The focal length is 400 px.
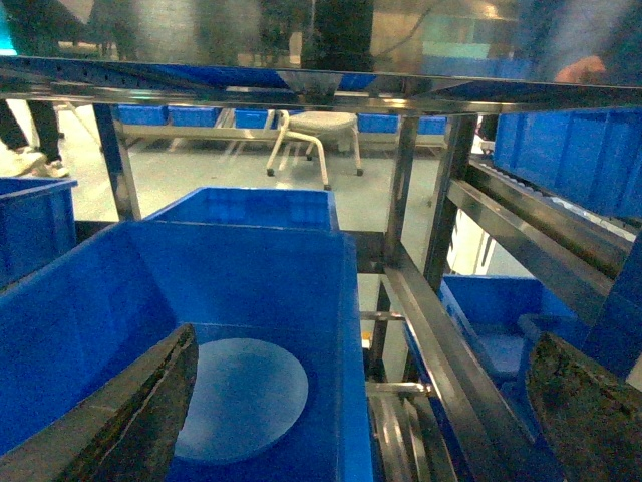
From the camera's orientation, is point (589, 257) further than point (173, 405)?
Yes

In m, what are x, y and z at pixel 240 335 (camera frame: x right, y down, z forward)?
(-0.128, 0.127, 0.595)

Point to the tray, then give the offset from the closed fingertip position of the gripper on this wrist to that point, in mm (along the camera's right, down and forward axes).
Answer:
[245, 398], offset (-106, 154, 378)

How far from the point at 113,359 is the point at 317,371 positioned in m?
0.269

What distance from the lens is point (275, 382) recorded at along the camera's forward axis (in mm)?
500

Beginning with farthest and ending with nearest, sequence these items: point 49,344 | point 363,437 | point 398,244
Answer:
point 398,244, point 49,344, point 363,437

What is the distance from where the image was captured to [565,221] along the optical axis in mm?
558

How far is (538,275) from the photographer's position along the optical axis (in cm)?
54.1

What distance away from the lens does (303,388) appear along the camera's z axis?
478mm

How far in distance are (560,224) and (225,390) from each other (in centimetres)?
50.8

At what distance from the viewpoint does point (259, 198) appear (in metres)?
1.012

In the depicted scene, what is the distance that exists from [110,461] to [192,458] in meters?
0.386

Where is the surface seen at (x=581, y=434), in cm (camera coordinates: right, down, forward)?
(5.2, 3.8, 8.2)

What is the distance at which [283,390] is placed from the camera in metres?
0.485

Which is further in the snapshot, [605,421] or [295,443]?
[295,443]

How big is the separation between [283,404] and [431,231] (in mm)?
642

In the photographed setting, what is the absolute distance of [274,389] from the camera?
1.606 ft

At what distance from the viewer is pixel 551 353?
0.299 feet
